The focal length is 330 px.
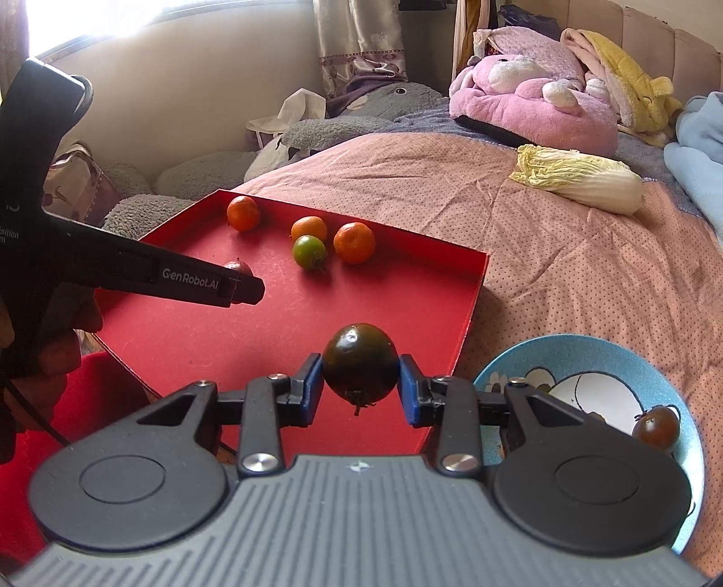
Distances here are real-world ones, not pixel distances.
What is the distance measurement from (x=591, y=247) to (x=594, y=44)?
42.66 inches

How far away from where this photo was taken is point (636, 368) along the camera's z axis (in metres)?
0.196

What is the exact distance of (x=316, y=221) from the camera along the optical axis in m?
0.333

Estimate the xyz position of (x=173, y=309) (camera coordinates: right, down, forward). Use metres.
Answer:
(-0.174, 0.025, 0.277)

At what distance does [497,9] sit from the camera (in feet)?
3.573

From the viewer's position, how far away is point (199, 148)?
116.0cm

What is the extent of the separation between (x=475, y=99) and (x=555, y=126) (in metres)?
0.183

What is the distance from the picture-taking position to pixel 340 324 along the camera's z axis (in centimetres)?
26.8

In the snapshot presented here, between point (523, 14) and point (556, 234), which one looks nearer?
point (556, 234)

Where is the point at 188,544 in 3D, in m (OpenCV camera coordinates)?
(-0.025, 0.037, 0.032)

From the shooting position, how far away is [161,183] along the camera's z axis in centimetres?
95.5

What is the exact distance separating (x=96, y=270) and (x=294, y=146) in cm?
91.1

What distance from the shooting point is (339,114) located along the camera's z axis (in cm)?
133.8

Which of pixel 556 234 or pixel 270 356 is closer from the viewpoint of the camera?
pixel 270 356

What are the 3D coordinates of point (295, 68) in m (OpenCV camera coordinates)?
(-0.307, -0.995, 1.324)

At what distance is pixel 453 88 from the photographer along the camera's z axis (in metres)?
0.720

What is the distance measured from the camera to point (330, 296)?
11.52 inches

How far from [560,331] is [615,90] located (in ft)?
3.522

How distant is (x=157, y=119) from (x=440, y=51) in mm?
1594

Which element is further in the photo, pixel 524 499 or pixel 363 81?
pixel 363 81

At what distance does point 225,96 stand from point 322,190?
3.524ft

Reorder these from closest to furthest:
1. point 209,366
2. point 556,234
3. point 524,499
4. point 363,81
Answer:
point 524,499
point 209,366
point 556,234
point 363,81

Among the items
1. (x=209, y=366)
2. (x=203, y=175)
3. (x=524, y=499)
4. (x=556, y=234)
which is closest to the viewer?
(x=524, y=499)
